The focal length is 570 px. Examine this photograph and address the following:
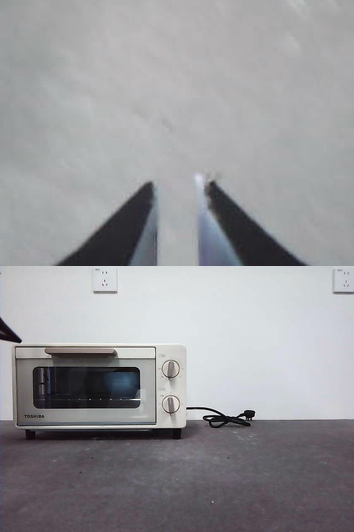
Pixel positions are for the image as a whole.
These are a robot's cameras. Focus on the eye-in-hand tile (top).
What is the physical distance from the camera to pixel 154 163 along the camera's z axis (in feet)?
1.491

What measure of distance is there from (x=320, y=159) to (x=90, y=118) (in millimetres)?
189

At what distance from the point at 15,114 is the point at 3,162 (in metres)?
0.043

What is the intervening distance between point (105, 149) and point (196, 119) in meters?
0.078

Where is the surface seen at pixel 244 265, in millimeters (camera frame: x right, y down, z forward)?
(11, 21, 92)

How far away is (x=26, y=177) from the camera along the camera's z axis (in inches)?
18.10

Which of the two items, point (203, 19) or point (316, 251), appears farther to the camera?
point (203, 19)

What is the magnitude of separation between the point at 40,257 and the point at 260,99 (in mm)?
211

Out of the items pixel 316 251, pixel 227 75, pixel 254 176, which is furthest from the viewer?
pixel 227 75

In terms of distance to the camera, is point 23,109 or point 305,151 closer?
point 305,151

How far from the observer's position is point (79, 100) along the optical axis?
0.484 meters

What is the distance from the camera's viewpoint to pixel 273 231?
0.425 m

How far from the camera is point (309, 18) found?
495 mm

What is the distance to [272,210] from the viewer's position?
0.430m

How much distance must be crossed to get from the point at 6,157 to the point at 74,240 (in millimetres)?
92

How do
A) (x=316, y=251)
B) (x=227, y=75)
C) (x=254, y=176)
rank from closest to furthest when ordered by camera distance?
1. (x=316, y=251)
2. (x=254, y=176)
3. (x=227, y=75)

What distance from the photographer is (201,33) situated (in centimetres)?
50.0

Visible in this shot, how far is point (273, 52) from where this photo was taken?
48.5 cm

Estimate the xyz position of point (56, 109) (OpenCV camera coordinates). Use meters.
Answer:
(-0.102, -0.020, 0.483)

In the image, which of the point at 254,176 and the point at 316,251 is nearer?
the point at 316,251

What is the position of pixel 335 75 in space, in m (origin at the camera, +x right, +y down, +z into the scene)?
(0.132, -0.048, 0.470)

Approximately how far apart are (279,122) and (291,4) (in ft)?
0.382

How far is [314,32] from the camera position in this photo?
0.489 meters
